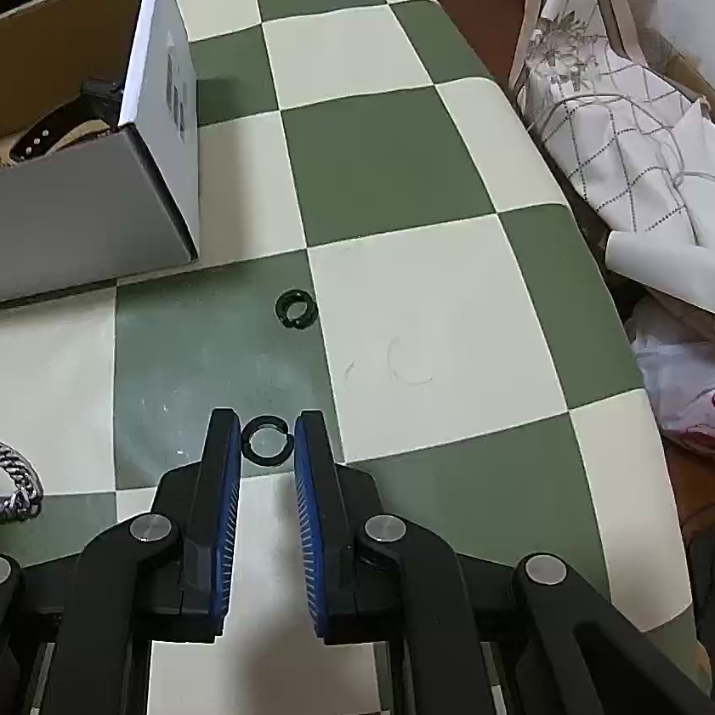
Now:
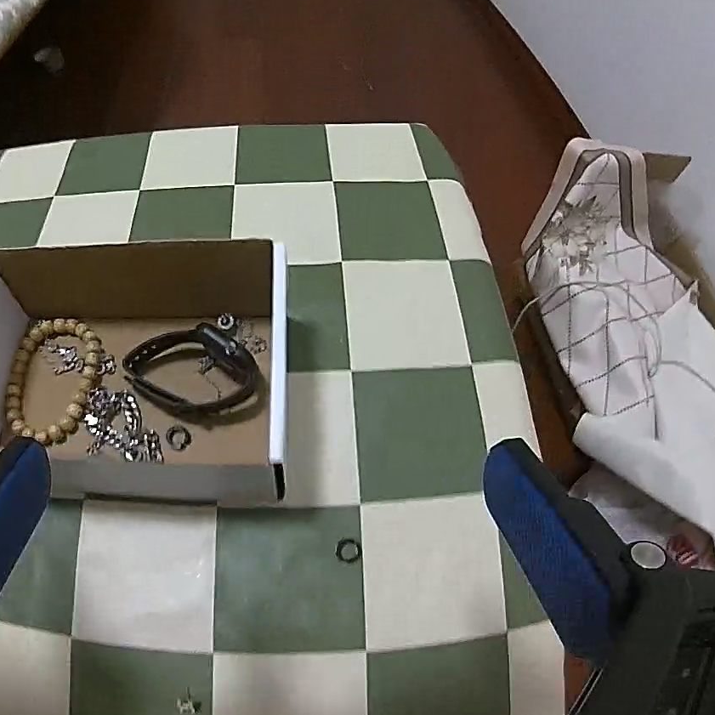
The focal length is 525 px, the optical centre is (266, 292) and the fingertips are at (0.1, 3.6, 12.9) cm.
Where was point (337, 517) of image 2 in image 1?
[277, 270]
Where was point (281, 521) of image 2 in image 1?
[202, 288]
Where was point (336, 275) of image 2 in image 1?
[256, 37]
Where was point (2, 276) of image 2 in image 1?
out of view
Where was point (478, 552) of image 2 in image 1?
[494, 298]
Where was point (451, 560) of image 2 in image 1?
[456, 308]
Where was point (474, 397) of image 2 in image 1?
[446, 117]
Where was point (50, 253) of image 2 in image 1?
out of view
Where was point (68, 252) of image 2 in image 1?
out of view
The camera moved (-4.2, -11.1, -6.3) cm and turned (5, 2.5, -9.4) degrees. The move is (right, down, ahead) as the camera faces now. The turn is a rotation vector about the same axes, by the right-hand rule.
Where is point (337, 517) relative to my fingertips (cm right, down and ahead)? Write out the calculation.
In image 1: (277, 270)
Lens distortion: too large to triangulate
Depth ~ 25.9 cm
Right of the camera ~ 3.8 cm
Down from the camera ~ 11.9 cm
From the fingertips = (right, down, depth) - fingertips = (3.8, 11.9, 25.9) - (0.1, 3.6, 12.9) = (3.7, 8.3, 13.0) cm
Between the fingers? no
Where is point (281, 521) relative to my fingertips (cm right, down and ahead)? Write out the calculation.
In image 1: (202, 288)
Lens distortion: too large to triangulate
Depth ~ 25.9 cm
Right of the camera ~ 0.8 cm
Down from the camera ~ 12.1 cm
From the fingertips = (right, down, depth) - fingertips = (0.8, 12.1, 25.9) - (0.1, 3.6, 12.9) = (0.7, 8.5, 13.0) cm
Between the fingers? no
